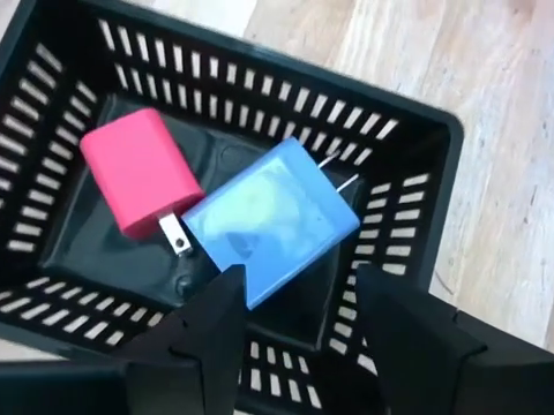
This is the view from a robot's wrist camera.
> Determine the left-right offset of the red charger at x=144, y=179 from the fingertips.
Left 5.5 centimeters
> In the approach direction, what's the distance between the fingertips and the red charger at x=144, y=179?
3.7 centimeters
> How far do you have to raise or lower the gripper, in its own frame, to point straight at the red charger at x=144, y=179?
Up 1.9 centimeters
